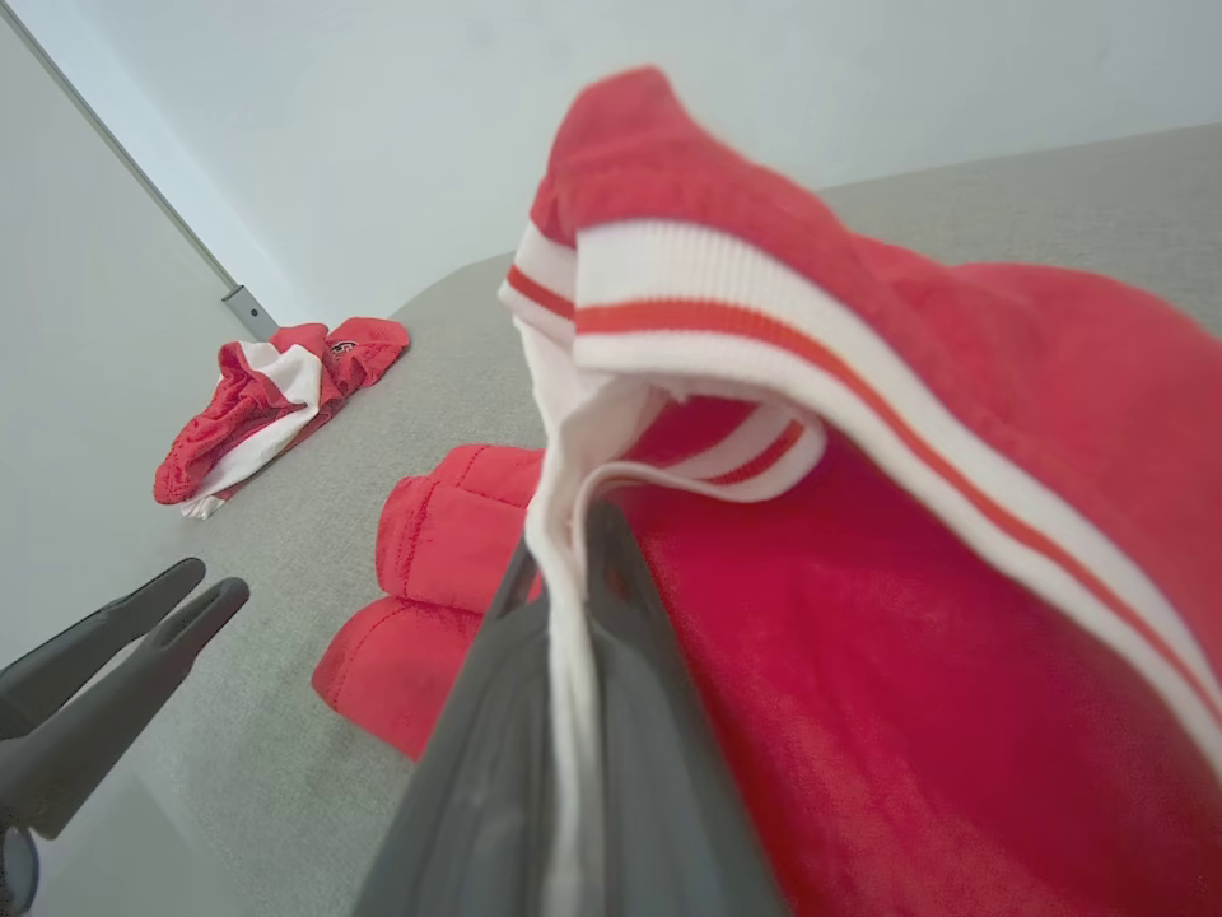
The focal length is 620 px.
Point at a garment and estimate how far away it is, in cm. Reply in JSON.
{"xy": [289, 377], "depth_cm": 43.7}
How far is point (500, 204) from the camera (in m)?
0.719
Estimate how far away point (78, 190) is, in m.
0.847
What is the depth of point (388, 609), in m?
0.242
